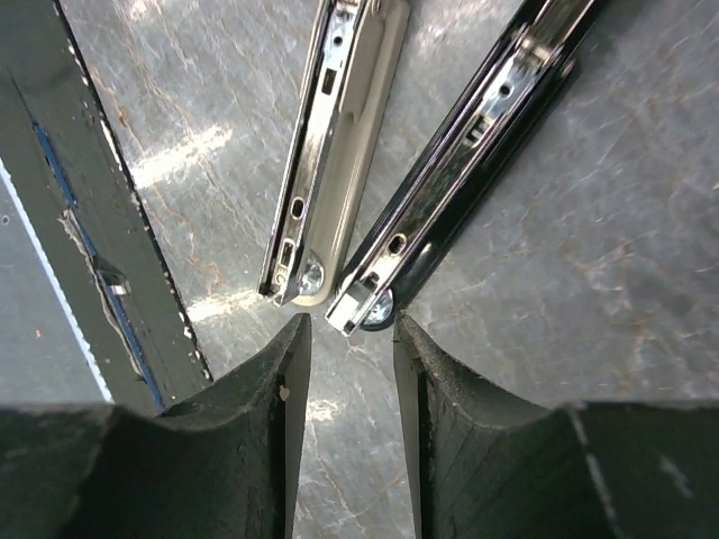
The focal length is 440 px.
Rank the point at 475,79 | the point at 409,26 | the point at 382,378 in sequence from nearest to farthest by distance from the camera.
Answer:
the point at 475,79
the point at 409,26
the point at 382,378

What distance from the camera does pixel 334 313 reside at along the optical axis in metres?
0.204

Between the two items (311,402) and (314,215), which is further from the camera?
(311,402)

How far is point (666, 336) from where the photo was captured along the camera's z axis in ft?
0.583

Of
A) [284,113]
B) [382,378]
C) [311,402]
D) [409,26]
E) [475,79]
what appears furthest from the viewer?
[311,402]

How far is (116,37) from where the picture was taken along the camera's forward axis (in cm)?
24.9

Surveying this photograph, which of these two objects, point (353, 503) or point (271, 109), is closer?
point (271, 109)

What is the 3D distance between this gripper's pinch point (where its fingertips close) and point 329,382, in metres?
0.121

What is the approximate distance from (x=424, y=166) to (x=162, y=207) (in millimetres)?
179

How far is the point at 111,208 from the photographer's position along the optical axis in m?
0.292

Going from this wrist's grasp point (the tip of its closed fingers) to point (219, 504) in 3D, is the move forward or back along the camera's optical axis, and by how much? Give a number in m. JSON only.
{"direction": "back", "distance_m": 0.090}

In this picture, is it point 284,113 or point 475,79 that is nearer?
point 475,79

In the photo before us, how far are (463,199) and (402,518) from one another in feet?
0.669

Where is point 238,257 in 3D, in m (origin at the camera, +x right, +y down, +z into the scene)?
(-0.070, -0.007, 0.260)

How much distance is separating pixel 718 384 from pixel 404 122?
16.8 cm

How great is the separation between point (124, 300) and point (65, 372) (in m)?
0.122

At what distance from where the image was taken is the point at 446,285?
211 mm

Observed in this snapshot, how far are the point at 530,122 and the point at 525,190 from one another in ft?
0.098

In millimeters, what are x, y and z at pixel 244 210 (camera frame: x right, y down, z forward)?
(-64, -34, 248)

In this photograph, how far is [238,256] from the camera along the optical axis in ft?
0.853

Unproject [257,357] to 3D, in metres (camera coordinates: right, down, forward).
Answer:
(-0.024, 0.021, 0.105)

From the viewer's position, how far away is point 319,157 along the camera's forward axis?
18.9 cm

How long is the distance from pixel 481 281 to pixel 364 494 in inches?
6.45

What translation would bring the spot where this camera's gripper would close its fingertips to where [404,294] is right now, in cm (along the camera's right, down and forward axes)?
(2.5, -0.6, 6.2)

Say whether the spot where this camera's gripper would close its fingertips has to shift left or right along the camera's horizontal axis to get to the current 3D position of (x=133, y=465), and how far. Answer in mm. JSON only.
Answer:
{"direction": "left", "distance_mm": 18}

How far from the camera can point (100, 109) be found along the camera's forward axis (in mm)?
271

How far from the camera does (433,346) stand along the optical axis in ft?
0.370
